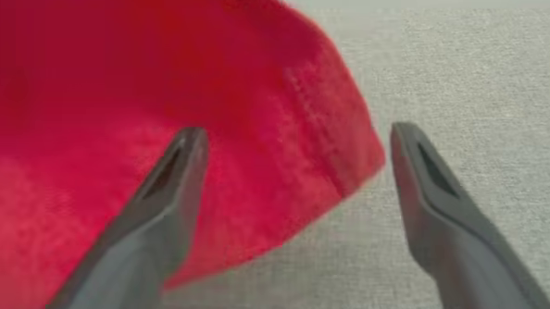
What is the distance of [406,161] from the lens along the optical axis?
9.4 cm

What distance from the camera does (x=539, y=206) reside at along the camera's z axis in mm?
207

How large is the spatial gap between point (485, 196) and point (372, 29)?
180 mm

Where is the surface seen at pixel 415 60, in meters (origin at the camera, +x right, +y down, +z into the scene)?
(0.096, -0.064, 0.305)

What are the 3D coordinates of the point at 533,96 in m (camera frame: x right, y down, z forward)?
(0.152, -0.034, 0.263)

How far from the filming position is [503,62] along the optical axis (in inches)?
11.48

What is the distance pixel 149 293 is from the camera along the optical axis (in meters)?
0.078

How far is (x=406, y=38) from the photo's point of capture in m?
0.333

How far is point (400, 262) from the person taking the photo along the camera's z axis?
0.641 ft

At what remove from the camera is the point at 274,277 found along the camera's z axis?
19.9 cm

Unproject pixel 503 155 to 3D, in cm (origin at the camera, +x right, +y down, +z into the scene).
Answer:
(11.6, 0.1, 23.1)

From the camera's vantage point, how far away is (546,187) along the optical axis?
214 millimetres

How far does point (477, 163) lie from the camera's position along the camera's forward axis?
0.750ft
